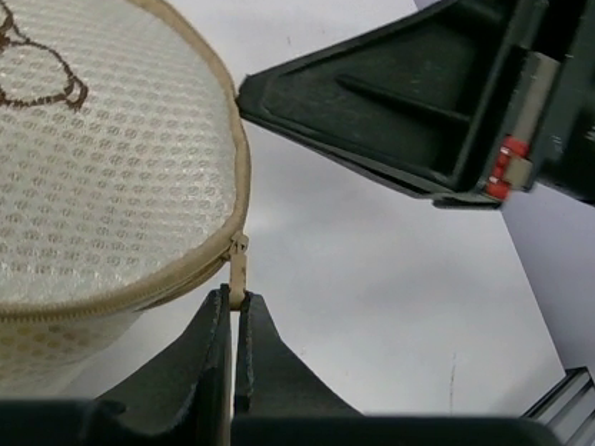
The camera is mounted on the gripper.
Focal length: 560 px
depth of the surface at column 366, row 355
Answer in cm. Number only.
43.6
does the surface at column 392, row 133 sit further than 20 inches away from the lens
No
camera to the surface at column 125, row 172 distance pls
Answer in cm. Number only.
15.3
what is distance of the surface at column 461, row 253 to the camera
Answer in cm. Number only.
59.4
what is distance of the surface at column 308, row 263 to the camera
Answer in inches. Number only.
16.8
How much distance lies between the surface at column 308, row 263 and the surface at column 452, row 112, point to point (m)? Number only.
0.248
